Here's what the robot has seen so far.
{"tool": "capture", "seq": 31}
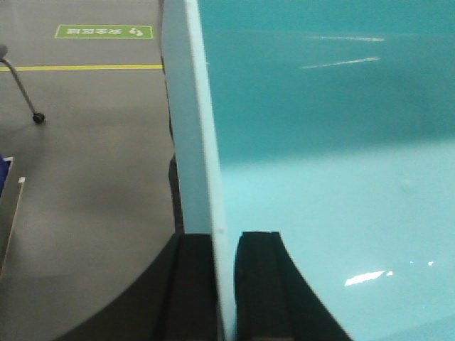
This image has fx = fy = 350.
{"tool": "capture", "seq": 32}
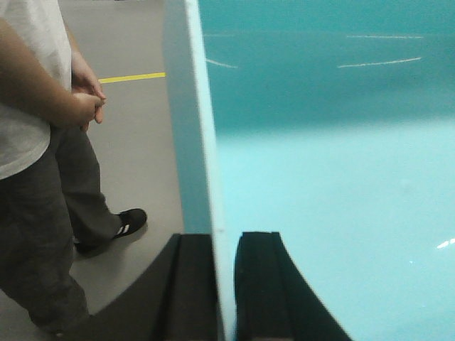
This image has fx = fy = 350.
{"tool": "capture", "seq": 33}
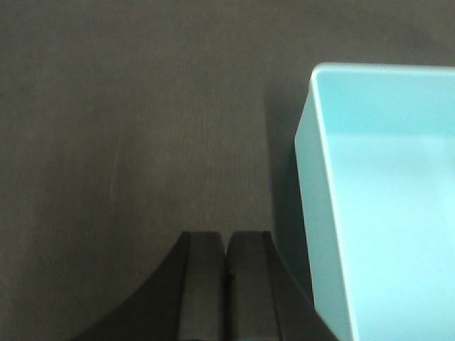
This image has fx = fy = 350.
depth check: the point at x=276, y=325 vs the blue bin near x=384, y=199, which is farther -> blue bin near x=384, y=199
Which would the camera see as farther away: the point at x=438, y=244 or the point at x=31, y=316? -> point at x=438, y=244
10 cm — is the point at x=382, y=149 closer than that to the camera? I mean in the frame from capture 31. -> no
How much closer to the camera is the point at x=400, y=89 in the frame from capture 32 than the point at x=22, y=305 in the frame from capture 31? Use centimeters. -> 92.8
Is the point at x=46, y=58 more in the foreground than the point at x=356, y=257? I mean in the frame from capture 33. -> no
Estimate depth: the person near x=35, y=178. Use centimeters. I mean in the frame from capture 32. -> 65.8
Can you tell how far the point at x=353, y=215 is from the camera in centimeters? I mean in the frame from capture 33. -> 35.6
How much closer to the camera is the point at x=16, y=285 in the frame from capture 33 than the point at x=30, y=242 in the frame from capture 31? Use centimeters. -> 102.9
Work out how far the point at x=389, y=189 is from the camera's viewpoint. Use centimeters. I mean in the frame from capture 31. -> 24.1
